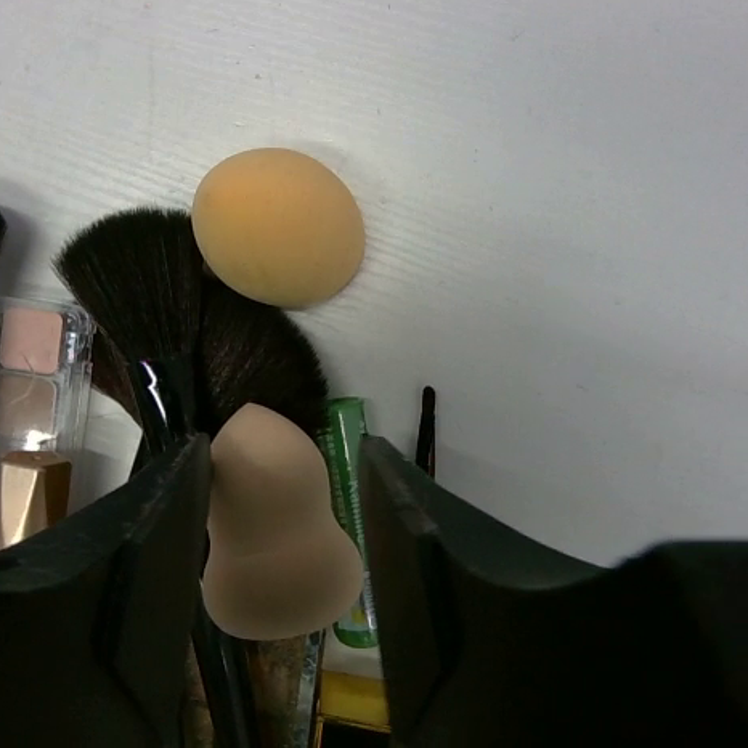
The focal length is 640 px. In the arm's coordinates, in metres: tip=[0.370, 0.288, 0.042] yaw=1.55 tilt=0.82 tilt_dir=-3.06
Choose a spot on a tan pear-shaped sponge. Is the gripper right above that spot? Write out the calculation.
Tan pear-shaped sponge: pixel (275, 532)
Where the gripper would land: (281, 448)
Gap right in the picture ≈ -0.002 m
Gap up in the picture ≈ -0.019 m
Picture right, in the arm's axes = (cos(yaw), sin(yaw)) = (cos(1.55), sin(1.55)) = (0.021, 1.000)
Picture up, in the arm's axes = (-sin(yaw), cos(yaw)) = (-1.000, 0.021)
Move = gap right * picture right + gap up * picture up = -0.002 * (0.021, 1.000) + (-0.019) * (-1.000, 0.021) = (0.019, -0.002) m
Goal = tip + move = (0.370, 0.288) + (0.019, -0.002) = (0.389, 0.286) m
Distance to move = sqrt(0.019^2 + (-0.002)^2) = 0.019 m
Lined up (within 0.02 m)? 0.019 < 0.02, so yes
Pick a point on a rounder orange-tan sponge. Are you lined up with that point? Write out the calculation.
Rounder orange-tan sponge: pixel (278, 227)
Where the gripper would land: (281, 448)
Gap right in the picture ≈ -0.001 m
Gap up in the picture ≈ 0.054 m
Picture right, in the arm's axes = (cos(yaw), sin(yaw)) = (cos(1.55), sin(1.55)) = (0.021, 1.000)
Picture up, in the arm's axes = (-sin(yaw), cos(yaw)) = (-1.000, 0.021)
Move = gap right * picture right + gap up * picture up = -0.001 * (0.021, 1.000) + 0.054 * (-1.000, 0.021) = (-0.054, 0.000) m
Goal = tip + move = (0.370, 0.288) + (-0.054, 0.000) = (0.316, 0.288) m
Distance to move = sqrt((-0.054)^2 + 0.000^2) = 0.054 m
Lined up (within 0.02 m)? 0.054 >= 0.02, so no
